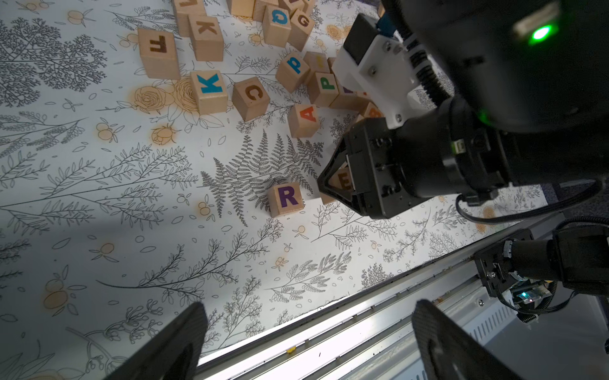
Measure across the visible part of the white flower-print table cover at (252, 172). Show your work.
Real size ~ 36.0 cm
Endpoints: (252, 21), (252, 335)
Size in pixels = 335 - 21 = 314 px
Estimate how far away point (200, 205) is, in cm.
21.7
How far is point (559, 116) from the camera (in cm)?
6.7
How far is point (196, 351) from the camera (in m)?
0.090
